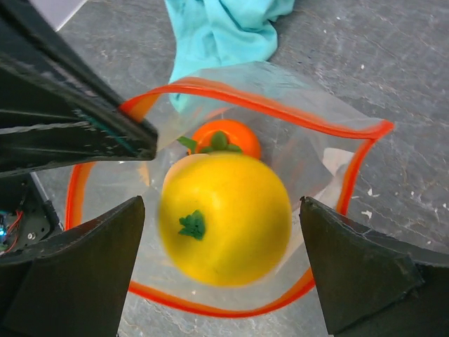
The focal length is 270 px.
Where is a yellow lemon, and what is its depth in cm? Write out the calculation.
Location: (225, 210)
Opposite edges: (224, 152), (224, 286)
Size in the image = 286 - 152 = 134 px
Real size: about 7.3 cm
Distance from the camera = focal length * real size / size in the image = 270 * 7.3 / 134 = 14.7 cm
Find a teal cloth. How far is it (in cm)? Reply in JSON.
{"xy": [219, 33], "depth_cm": 37.5}
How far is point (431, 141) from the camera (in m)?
0.304
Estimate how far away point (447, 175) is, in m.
0.293
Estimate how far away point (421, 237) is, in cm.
28.9
